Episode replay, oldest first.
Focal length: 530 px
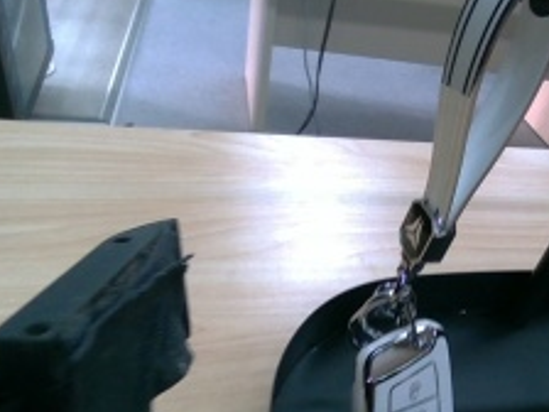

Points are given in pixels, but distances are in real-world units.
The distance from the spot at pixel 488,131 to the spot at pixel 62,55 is 80.4 in.
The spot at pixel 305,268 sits 11.8 in from the camera.
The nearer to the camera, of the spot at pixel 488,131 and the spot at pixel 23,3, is the spot at pixel 488,131.
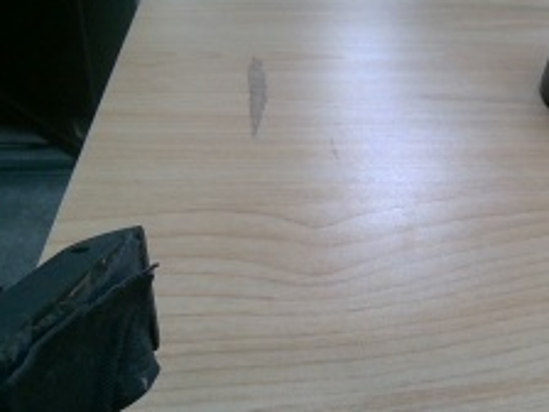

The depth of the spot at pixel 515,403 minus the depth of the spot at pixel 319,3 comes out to -10.7 in.
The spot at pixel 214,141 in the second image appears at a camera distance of 9.6 in.
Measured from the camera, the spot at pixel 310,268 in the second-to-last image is 11.8 in away.
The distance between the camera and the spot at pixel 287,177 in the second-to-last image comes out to 14.5 in.
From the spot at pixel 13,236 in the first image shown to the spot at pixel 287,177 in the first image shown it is 6.5 in.
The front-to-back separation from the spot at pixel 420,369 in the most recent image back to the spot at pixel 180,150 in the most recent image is 3.7 in.
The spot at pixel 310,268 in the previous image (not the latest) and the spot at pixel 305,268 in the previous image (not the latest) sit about 0.1 in from each other.
